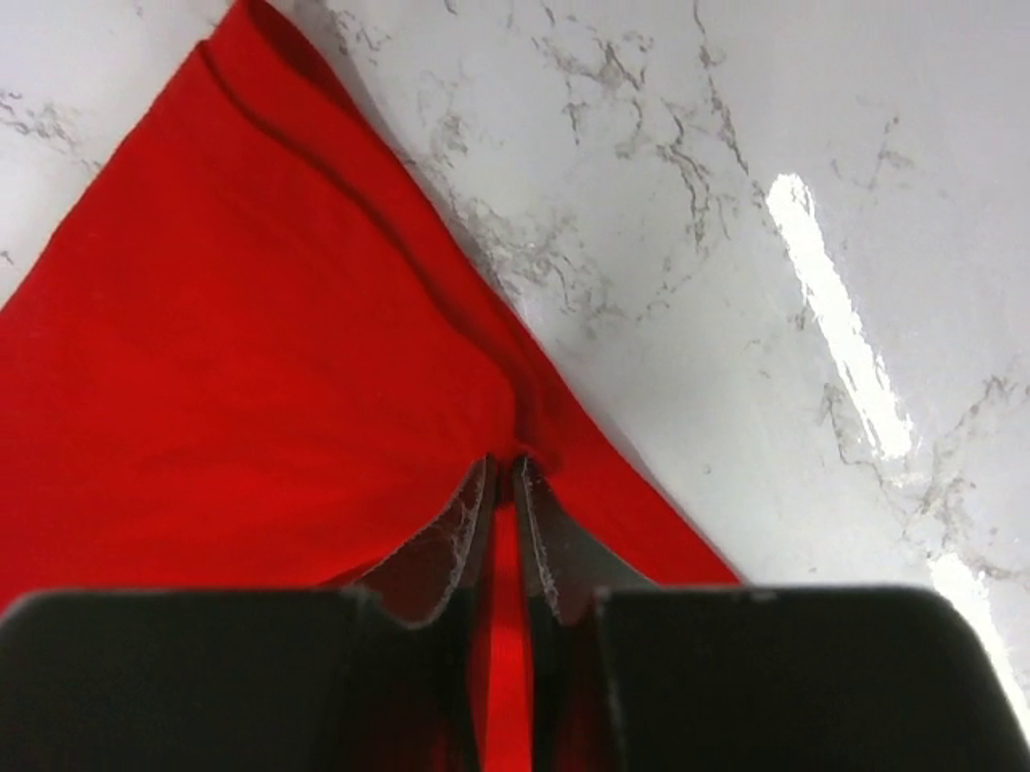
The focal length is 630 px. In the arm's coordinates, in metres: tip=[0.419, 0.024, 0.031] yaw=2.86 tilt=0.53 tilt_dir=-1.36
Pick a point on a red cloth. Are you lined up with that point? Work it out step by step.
Red cloth: pixel (263, 365)
Where the gripper would land: (517, 450)
Offset right in the image ≈ -0.072 m
Offset up in the image ≈ 0.017 m
Image right, in the arm's axes = (cos(yaw), sin(yaw)) = (cos(2.86), sin(2.86)) = (-0.961, 0.278)
Image up, in the arm's axes = (-sin(yaw), cos(yaw)) = (-0.278, -0.961)
Move = offset right × image right + offset up × image up = -0.072 × (-0.961, 0.278) + 0.017 × (-0.278, -0.961) = (0.064, -0.036) m
Goal = tip + move = (0.419, 0.024) + (0.064, -0.036) = (0.483, -0.012) m
Length of the move = √(0.064² + (-0.036)²) = 0.073 m
Lined up (within 0.02 m)? 0.073 ≥ 0.02, so no
